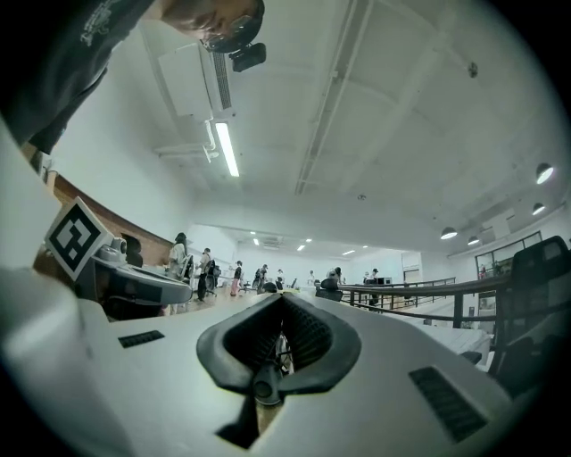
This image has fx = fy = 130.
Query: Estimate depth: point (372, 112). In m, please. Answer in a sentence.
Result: Its depth is about 1.68 metres.
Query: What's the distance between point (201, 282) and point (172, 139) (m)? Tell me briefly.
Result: Estimated: 3.93 metres.
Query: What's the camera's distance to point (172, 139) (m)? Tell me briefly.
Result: Around 2.20 metres.
